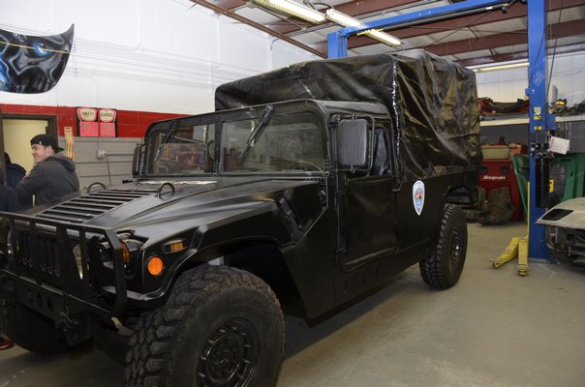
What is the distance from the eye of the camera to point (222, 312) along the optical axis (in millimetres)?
2182

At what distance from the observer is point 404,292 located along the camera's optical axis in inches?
185

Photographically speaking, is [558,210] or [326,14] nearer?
[558,210]

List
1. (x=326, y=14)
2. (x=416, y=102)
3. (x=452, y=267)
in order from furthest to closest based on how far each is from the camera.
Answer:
(x=326, y=14), (x=452, y=267), (x=416, y=102)

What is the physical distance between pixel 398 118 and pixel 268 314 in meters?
2.09

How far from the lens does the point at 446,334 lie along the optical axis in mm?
3594

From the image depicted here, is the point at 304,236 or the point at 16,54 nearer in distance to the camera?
the point at 304,236

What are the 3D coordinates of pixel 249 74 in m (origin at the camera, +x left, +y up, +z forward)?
(0.99, 2.72, 9.95)

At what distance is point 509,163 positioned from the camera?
9.23m

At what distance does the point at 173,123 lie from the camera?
372cm

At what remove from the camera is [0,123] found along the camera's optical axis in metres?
5.18

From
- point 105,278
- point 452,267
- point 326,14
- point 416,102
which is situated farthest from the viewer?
point 326,14

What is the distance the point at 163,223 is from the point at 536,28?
5.56 metres

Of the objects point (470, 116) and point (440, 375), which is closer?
point (440, 375)

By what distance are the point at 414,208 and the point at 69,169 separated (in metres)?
3.23

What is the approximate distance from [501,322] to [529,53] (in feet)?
12.2

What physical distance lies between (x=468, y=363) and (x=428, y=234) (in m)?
1.36

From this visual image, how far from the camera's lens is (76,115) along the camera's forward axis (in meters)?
6.70

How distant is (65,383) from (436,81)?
165 inches

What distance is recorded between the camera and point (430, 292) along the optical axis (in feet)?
15.3

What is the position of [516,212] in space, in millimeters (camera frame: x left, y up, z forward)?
(-4829, -407, 9344)

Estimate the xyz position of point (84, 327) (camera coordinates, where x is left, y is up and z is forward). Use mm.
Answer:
(1041, -672, 2174)

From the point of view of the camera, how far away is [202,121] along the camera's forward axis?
11.5 ft
